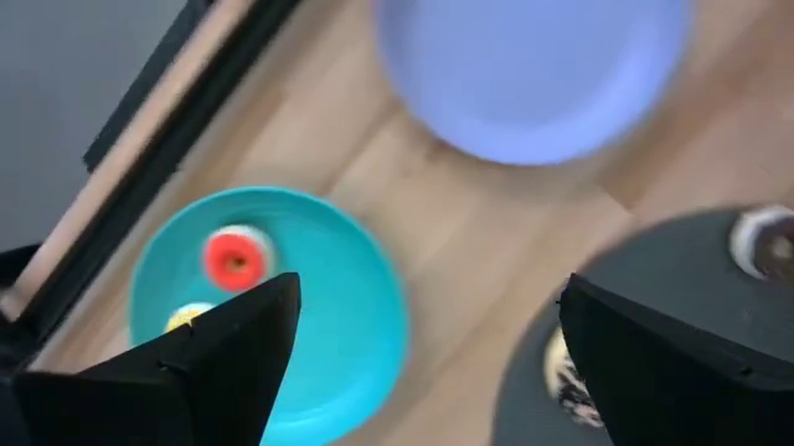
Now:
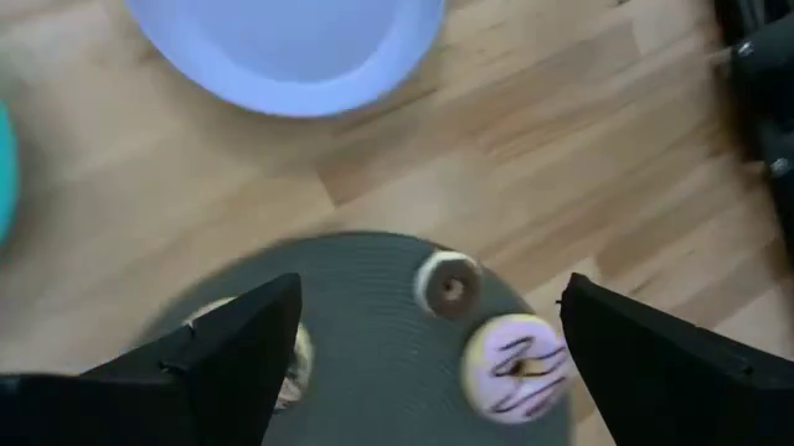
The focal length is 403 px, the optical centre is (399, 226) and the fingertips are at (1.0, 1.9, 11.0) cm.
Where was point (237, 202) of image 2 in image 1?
[543, 239]
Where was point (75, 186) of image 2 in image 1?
[426, 274]
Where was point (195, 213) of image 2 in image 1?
[516, 260]
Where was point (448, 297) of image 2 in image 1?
[777, 254]
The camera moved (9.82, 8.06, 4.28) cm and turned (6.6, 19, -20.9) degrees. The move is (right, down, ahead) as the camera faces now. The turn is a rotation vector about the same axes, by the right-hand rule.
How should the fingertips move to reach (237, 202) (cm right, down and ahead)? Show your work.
Match in image 1: (543, 239)
Lens distortion: small
Without the rotation = (543, 239) rotated by (-6.6, -19, 20.9) degrees = (386, 308)
Shift in x = 386 - 237 = 149 px
Pixels from centre = 386 - 399 = -13 px
Depth = (focal length × move right - pixels from centre × move ahead) / shift = (403 × 9.82 - (-13) × 4.28) / 149 = (3957.46 - (-55.64)) / 149 = 4013.1 / 149 = 26.9 cm
Right of the camera = (x - centre x) × depth / focal length = (237 - 399) × 26.9 / 403 = -10.8 cm
Down from the camera = (y - centre y) × depth / focal length = (202 - 226) × 26.9 / 403 = -1.6 cm
Offset = (right, down, depth) - fingertips = (-10.8, -1.6, 26.9) - (1.0, 1.9, 11.0) = (-11.8, -3.5, 15.9) cm
Between the fingers? no
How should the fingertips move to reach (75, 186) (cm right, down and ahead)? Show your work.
Match in image 1: (426, 274)
Lens distortion: small
Without the rotation = (426, 274) rotated by (-6.6, -19, 20.9) degrees = (262, 306)
Shift in x = 262 - 75 = 187 px
Pixels from centre = 262 - 399 = -137 px
Depth = (focal length × move right - pixels from centre × move ahead) / shift = (403 × 9.82 - (-137) × 4.28) / 187 = (3957.46 - (-586.36)) / 187 = 4543.82 / 187 = 24.3 cm
Right of the camera ≈ -19.9 cm
Down from the camera ≈ -2.5 cm
Offset = (right, down, depth) - fingertips = (-19.9, -2.5, 24.3) - (1.0, 1.9, 11.0) = (-20.9, -4.4, 13.3) cm
Between the fingers? no
